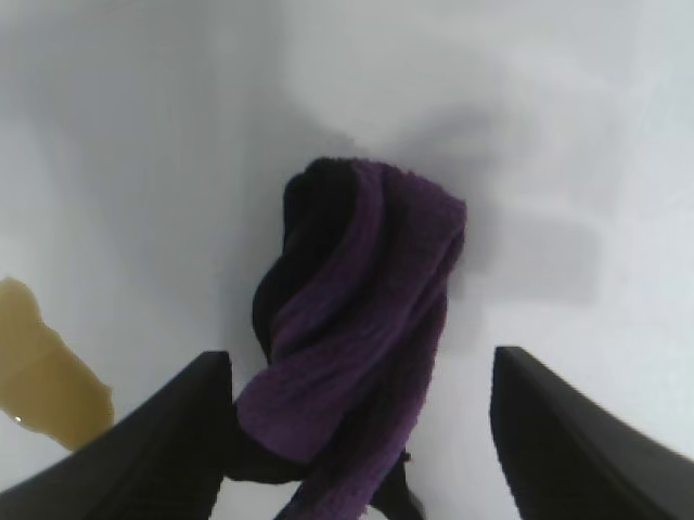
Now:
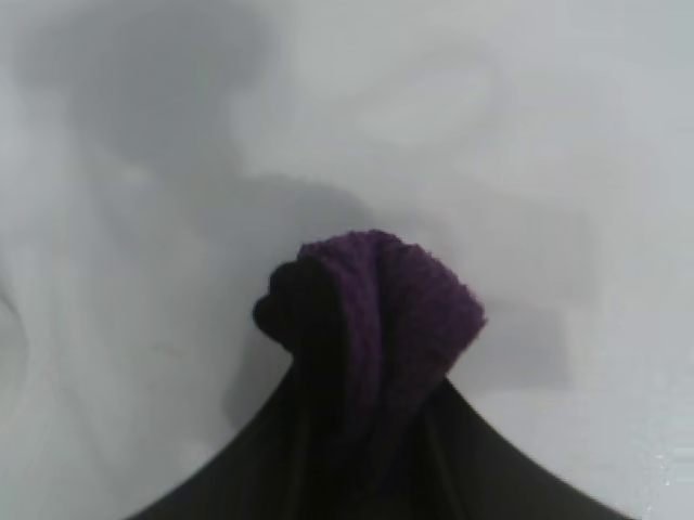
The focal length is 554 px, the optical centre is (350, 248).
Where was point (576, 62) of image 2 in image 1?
out of view
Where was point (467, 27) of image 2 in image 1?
out of view
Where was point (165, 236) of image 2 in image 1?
out of view
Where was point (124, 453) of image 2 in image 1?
out of view
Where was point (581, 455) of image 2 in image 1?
[99, 193]
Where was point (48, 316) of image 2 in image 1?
out of view
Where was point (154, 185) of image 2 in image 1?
out of view
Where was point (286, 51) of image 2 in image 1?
out of view
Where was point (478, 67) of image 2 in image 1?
out of view
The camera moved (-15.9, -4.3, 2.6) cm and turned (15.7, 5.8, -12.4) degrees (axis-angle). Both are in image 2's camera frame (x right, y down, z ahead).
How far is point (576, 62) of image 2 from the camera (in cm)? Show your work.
Match in image 1: out of view, so can't triangulate
Estimated depth ≈ 15.7 cm
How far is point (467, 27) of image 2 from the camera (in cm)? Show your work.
Match in image 1: out of view, so can't triangulate
Estimated depth ≈ 16.3 cm
